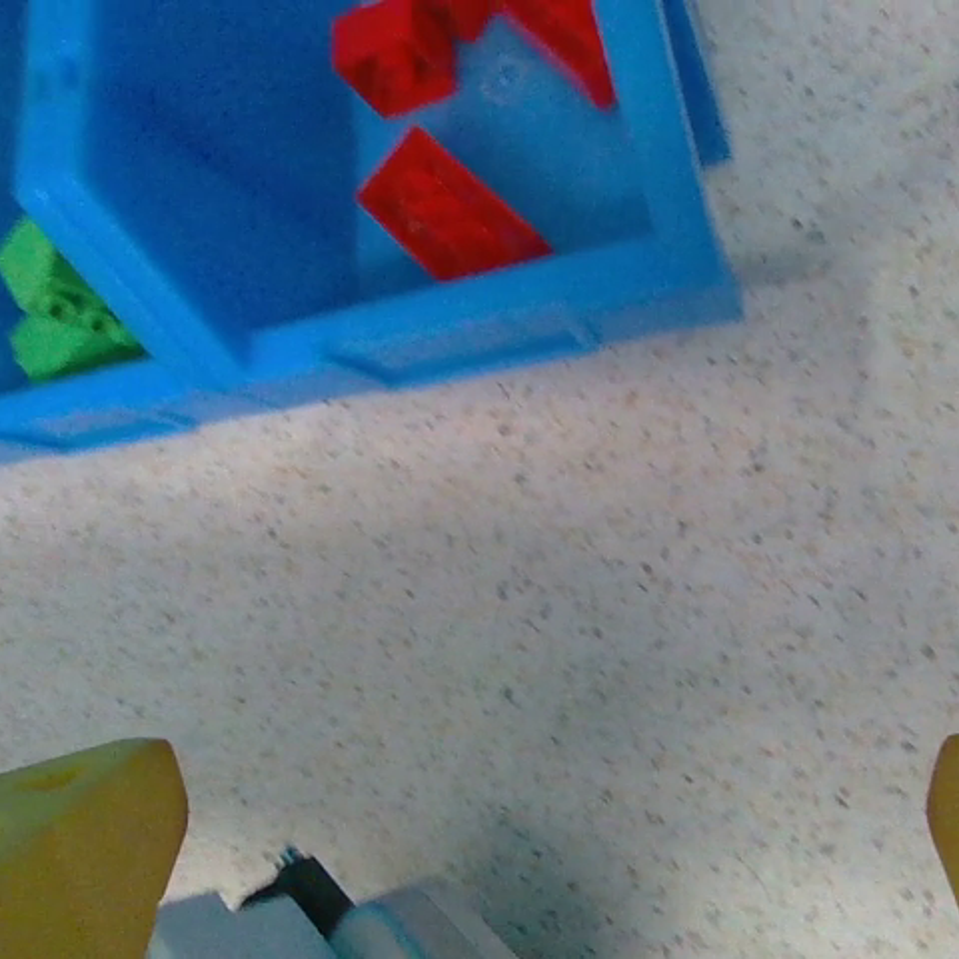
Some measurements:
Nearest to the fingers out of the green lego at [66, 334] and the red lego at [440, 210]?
The red lego
